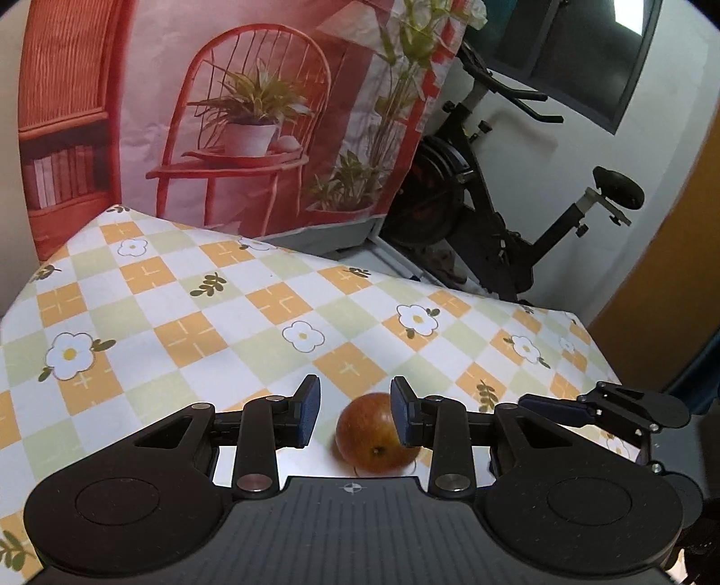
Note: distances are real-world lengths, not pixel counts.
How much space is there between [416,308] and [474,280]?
1.043 m

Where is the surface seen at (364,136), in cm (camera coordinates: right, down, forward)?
(3.5, -52.7, 97.1)

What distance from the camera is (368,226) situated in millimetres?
1338

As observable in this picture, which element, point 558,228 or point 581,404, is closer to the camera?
point 581,404

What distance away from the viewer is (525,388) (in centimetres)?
38.3

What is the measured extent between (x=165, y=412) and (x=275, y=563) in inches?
9.38

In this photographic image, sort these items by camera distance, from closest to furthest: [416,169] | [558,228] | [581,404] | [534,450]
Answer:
[534,450] → [581,404] → [558,228] → [416,169]

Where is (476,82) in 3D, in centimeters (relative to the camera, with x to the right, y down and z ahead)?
(46.3, -83.4, 100.4)

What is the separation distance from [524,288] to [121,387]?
1.302 m

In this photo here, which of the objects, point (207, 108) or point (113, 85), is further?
point (207, 108)

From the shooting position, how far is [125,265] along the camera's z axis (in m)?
0.327

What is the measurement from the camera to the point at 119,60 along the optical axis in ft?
1.179

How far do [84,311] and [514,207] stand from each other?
151.6cm

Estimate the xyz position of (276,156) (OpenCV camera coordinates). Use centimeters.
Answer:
(-19.8, -38.1, 79.6)

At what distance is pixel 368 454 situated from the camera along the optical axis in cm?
22.4

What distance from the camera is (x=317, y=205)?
3.425 feet

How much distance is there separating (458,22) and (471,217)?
0.764 metres

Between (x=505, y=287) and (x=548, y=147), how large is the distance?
0.649 metres

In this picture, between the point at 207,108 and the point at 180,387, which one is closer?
the point at 180,387

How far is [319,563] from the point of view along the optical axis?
0.132 ft

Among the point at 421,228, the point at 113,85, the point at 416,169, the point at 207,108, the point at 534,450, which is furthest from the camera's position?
the point at 421,228

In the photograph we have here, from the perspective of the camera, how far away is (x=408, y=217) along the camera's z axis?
1.405m

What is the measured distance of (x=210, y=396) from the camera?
256 millimetres
